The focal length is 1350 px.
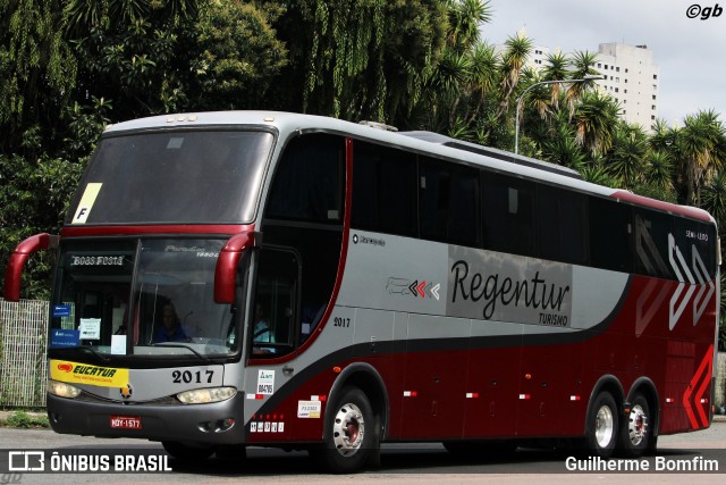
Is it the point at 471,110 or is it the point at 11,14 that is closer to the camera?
the point at 11,14

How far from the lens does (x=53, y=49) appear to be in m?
27.9

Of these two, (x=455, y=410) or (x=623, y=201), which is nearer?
(x=455, y=410)

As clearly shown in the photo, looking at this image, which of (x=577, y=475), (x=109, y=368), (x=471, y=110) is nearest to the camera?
(x=109, y=368)

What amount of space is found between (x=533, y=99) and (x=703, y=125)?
7236 mm

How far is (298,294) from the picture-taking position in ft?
47.5

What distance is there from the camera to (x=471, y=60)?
45.9m

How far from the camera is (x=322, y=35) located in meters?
31.6

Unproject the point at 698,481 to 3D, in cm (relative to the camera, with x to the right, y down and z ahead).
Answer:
(394, 280, 1588)

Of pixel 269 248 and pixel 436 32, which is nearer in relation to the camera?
pixel 269 248

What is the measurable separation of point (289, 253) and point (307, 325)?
0.82 m

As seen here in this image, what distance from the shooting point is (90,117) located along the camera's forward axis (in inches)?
1128

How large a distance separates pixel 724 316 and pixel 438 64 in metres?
15.8

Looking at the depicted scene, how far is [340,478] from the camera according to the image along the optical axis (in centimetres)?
1440

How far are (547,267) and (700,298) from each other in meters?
5.23

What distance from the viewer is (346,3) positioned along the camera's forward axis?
31438 millimetres

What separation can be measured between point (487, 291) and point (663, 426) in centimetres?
613

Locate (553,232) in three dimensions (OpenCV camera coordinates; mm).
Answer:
(2731, -147, 19422)

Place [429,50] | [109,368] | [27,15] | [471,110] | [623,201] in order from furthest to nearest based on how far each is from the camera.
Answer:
[471,110] → [429,50] → [27,15] → [623,201] → [109,368]

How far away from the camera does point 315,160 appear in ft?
48.7

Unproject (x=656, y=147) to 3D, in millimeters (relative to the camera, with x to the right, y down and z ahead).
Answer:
(12059, -3919, 55562)

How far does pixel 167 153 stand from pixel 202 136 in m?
0.43

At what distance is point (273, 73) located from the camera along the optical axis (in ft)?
100
